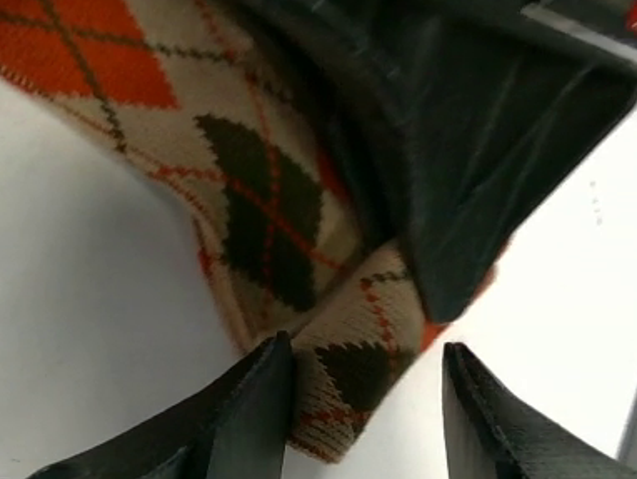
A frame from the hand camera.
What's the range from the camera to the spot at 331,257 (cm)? That's 17.5 centimetres.
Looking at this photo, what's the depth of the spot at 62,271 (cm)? That's 15.1 centimetres.
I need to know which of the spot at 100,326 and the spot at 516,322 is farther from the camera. The spot at 516,322 is farther.
